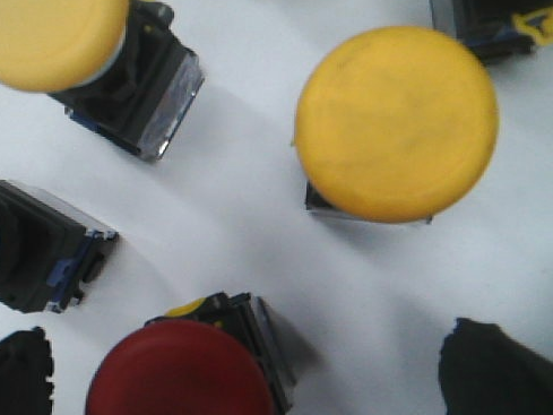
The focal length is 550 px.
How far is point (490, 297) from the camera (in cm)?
17.2
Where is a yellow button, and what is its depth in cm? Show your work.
Pixel: (397, 117)
Opposite edges: (295, 124), (498, 124)
Apparent size = 498 - 295 = 203 px
True size ~ 3.8 cm
Depth = focal length * true size / apparent size = 550 * 3.8 / 203 = 10.3 cm
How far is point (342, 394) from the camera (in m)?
0.176
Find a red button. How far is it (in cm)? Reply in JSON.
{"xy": [179, 413], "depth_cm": 10.8}
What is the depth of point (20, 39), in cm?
11.6
